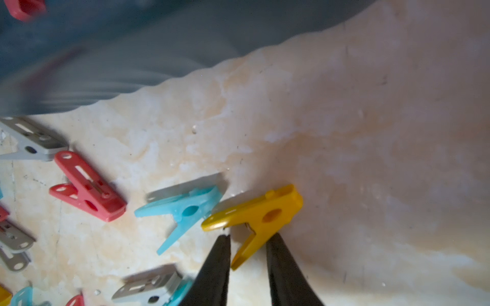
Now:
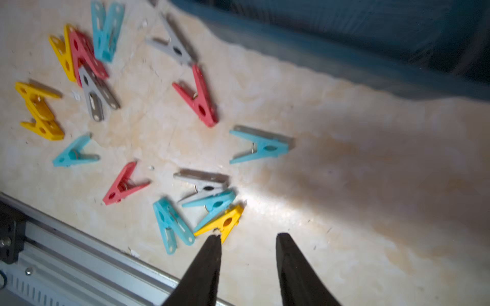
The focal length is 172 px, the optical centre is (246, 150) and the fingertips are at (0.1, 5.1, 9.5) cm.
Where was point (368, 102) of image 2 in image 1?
[291, 57]
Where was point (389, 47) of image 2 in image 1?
out of view
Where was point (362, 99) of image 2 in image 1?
[280, 60]
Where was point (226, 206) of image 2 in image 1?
out of view
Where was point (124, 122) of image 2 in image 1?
[47, 253]
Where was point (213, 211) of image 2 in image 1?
out of view
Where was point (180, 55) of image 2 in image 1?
[36, 153]
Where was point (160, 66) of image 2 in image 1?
[41, 172]
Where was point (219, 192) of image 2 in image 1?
[169, 297]
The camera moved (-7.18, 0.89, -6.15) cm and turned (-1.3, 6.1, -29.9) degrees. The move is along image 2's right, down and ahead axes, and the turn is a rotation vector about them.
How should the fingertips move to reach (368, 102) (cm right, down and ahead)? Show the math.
Same point in image 1: (291, 57)
Lens distortion: small
With the camera's turn undone = (291, 57) rotated by (1.3, -6.1, 29.9) degrees = (313, 85)
Parallax in x = 313 - 368 = -55 px
Pixels from centre = 313 - 246 = 67 px
Depth = (focal length · move right - pixels from centre · move ahead) / parallax = (172 · (-7.18) - 67 · (-6.15)) / (-55) = (-1234.96 - (-412.05)) / (-55) = -822.91 / (-55) = 15.0 cm
Right of the camera ≈ 10.7 cm
Down from the camera ≈ -3.9 cm
Offset = (right, down, depth) - fingertips = (10.7, -3.9, 15.0) - (0.1, 5.1, 9.5) = (10.6, -9.0, 5.5) cm
If I closed now, would that point be between the fingertips? no
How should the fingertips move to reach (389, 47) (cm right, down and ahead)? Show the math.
Same point in image 1: out of view, so can't triangulate
Estimated depth ≈ 13.5 cm
Right of the camera ≈ 11.3 cm
Down from the camera ≈ -7.6 cm
Offset = (right, down, depth) - fingertips = (11.3, -7.6, 13.5) - (0.1, 5.1, 9.5) = (11.2, -12.7, 4.0) cm
If I closed now, would that point be between the fingertips? no
